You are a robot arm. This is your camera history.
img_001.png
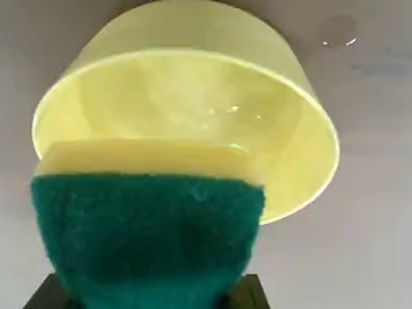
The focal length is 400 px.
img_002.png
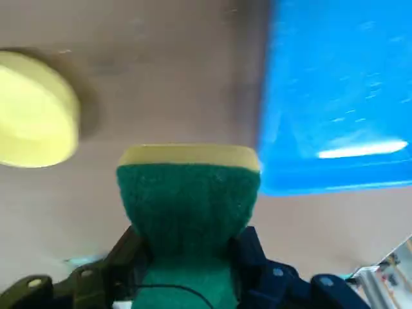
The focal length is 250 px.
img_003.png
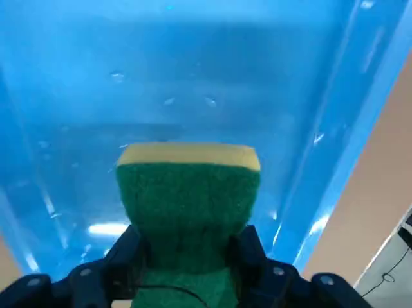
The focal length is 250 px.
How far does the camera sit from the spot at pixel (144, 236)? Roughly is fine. Around 12 centimeters.
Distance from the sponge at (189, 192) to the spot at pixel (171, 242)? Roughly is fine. Around 3 centimeters.
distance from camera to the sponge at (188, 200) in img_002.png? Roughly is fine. Around 11 centimeters.
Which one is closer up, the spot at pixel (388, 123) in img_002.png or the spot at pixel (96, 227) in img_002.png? The spot at pixel (388, 123) in img_002.png.
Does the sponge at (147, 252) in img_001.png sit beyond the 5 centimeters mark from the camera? Yes.
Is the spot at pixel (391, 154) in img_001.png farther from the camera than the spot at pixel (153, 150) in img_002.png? Yes.
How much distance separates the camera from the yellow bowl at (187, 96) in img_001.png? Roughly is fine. Around 19 centimeters.
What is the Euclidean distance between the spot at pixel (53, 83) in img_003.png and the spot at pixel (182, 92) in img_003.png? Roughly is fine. Around 8 centimeters.
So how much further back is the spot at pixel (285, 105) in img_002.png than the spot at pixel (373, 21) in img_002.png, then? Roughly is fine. Around 6 centimeters.
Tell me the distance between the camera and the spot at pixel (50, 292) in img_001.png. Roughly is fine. Around 12 centimeters.
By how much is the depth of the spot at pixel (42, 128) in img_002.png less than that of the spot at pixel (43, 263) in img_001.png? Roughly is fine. 13 centimeters.
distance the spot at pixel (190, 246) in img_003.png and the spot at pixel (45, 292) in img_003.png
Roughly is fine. Around 6 centimeters.
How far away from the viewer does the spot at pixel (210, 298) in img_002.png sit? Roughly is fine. Around 13 centimeters.
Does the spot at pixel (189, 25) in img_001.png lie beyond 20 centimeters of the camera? No.
